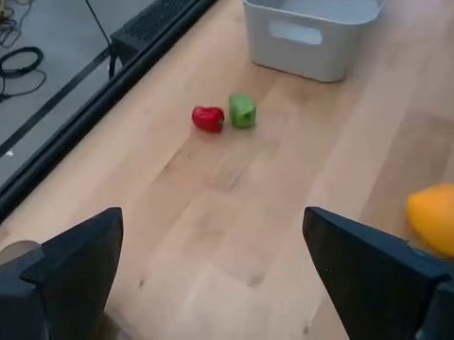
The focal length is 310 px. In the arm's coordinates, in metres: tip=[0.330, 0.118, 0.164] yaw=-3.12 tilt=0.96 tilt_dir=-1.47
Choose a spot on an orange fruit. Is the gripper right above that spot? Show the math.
Orange fruit: at (448, 222)
Spot straight below the gripper: (224, 314)
Error right in the picture ≈ 0.165 m
Error up in the picture ≈ 0.047 m
Picture right, in the arm's axes = (cos(yaw), sin(yaw)) = (cos(-3.12), sin(-3.12)) = (-1.000, -0.022)
Picture up, in the arm's axes = (-sin(yaw), cos(yaw)) = (0.022, -1.000)
Move = error right * picture right + error up * picture up = 0.165 * (-1.000, -0.022) + 0.047 * (0.022, -1.000) = (-0.164, -0.051) m
New position = tip + move = (0.330, 0.118) + (-0.164, -0.051) = (0.166, 0.067) m
Length of the move = sqrt((-0.164)^2 + (-0.051)^2) = 0.172 m
Lined up (within 0.02 m)? 0.172 >= 0.02, so no
